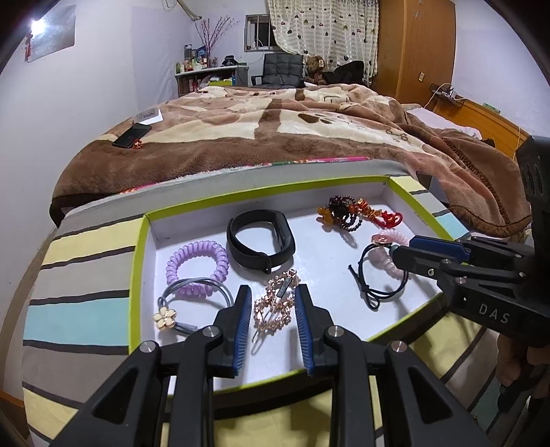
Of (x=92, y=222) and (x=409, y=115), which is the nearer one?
(x=92, y=222)

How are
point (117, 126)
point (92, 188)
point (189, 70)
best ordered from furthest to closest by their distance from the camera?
point (189, 70), point (117, 126), point (92, 188)

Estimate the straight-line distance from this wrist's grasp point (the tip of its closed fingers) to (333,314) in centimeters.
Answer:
5.1

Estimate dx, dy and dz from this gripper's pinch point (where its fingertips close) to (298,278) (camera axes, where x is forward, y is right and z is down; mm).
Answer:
(29, 21, -3)

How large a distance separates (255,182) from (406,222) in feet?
0.632

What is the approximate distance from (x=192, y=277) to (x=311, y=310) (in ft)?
0.352

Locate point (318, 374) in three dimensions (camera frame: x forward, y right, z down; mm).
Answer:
(64, 17, 51)

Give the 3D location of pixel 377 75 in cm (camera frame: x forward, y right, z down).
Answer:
(155.9, 113.8, -172.6)

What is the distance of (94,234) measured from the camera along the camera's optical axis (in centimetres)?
19.0

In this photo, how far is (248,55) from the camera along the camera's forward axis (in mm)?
1794

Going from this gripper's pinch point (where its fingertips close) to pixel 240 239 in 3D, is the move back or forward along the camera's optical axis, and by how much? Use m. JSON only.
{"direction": "forward", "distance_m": 0.059}

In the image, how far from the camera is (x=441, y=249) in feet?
0.443

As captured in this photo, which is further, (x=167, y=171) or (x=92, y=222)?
(x=167, y=171)

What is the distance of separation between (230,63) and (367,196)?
7.962 ft

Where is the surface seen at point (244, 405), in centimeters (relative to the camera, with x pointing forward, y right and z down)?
(9.6, -1.6, 10.2)

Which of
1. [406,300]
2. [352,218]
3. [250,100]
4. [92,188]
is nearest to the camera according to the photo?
[406,300]

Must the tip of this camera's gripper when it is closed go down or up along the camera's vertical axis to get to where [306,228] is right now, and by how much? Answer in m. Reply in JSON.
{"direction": "up", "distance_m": 0.043}

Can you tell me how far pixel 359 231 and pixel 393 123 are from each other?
0.926m

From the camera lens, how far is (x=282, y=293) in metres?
0.146

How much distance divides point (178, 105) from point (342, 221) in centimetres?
95.2

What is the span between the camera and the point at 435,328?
0.125 m

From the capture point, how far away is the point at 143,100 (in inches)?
53.33

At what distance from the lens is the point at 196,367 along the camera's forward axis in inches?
2.21

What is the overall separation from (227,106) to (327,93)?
2.075 feet

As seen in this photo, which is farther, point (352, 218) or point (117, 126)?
point (117, 126)

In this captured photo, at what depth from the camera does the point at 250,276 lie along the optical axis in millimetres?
162

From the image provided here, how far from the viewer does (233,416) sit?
9.1 centimetres
